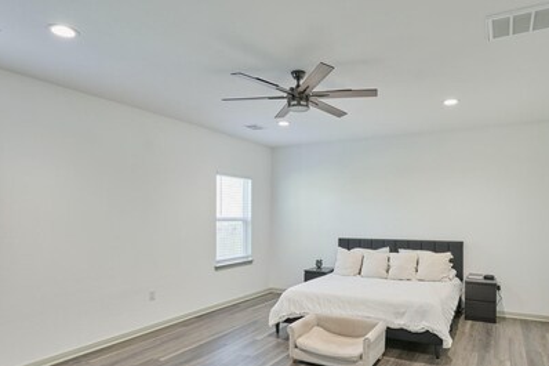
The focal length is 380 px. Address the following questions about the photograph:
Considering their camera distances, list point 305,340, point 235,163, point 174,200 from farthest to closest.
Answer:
point 235,163, point 174,200, point 305,340

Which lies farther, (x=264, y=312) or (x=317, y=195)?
(x=317, y=195)

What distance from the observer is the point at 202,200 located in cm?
573

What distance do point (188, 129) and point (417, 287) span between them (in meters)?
3.73

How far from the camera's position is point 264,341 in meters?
4.27

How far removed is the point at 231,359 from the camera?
376cm

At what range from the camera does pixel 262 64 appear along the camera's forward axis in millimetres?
3345

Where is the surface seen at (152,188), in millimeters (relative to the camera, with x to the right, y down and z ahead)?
(-1504, 95, 5016)

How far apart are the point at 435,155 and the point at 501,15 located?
11.5ft

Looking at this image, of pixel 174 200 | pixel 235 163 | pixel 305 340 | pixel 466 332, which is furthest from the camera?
pixel 235 163

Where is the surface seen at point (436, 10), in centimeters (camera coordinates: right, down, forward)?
(102, -107, 237)

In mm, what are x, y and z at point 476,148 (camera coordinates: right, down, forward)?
(2988, -502, 5336)

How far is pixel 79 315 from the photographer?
4.14m

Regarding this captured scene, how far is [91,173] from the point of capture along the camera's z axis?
438 cm

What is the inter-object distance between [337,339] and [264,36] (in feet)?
9.34

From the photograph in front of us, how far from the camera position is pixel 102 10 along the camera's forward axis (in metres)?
2.64

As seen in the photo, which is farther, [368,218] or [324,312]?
[368,218]

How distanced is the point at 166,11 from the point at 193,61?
76 centimetres

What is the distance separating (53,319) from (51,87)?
2.28 metres

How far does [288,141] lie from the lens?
6.68m

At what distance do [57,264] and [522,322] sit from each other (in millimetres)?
5631

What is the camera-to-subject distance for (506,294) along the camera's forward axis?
490cm

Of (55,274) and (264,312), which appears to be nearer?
(55,274)
